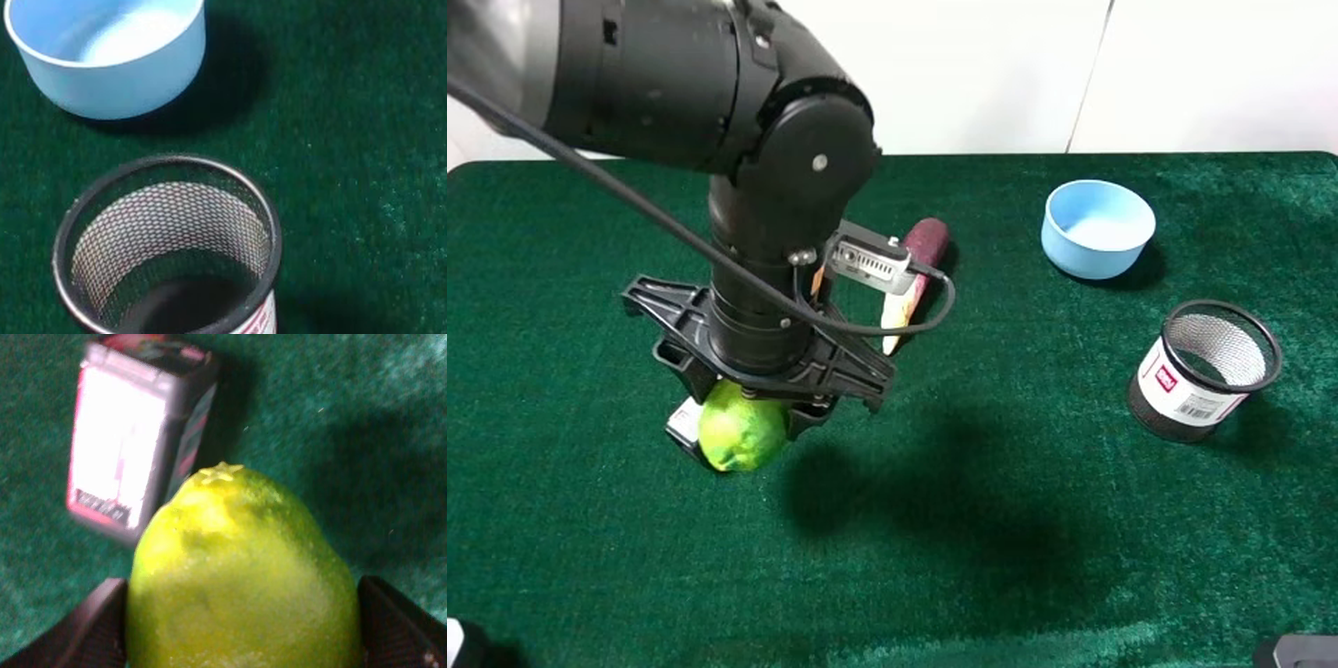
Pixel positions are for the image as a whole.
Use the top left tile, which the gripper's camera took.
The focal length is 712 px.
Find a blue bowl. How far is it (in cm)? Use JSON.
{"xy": [107, 22], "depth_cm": 54.7}
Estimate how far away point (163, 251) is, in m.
0.380
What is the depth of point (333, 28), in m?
0.542
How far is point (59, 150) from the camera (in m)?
0.470
